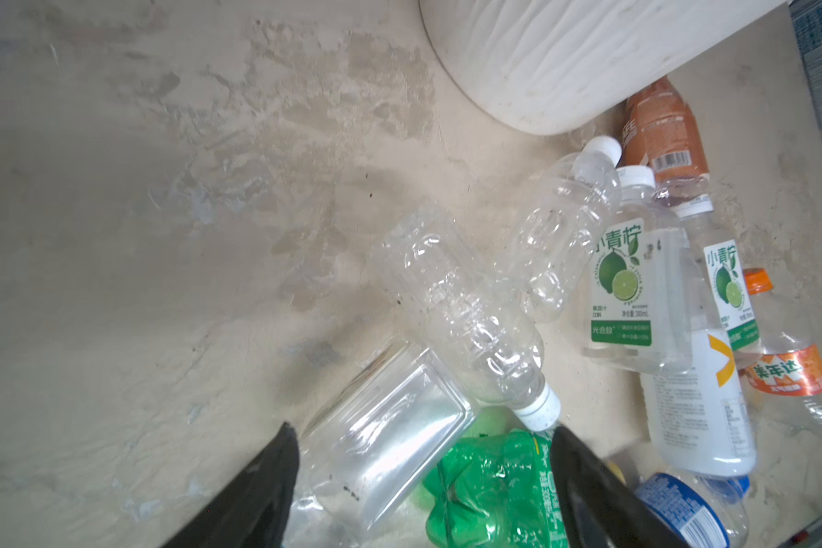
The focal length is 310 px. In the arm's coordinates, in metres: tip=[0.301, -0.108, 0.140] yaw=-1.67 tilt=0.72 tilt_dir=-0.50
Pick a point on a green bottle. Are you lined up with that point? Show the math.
Green bottle: at (492, 485)
Spot straight below the gripper: (375, 393)
Offset right in the image ≈ 0.076 m
Offset up in the image ≈ -0.056 m
Image right, in the arm's axes = (cos(yaw), sin(yaw)) = (cos(-1.67), sin(-1.67)) = (-0.099, -0.995)
Image up, in the arm's axes = (-sin(yaw), cos(yaw)) = (0.995, -0.099)
Move = offset right · image right + offset up · image up = 0.076 · (-0.099, -0.995) + (-0.056) · (0.995, -0.099) = (-0.063, -0.070) m
Goal = tip + move = (0.301, -0.108) + (-0.063, -0.070) = (0.238, -0.178) m
Distance to move = √((-0.063)² + (-0.070)²) = 0.094 m
Lined up (within 0.02 m)? 0.094 ≥ 0.02, so no
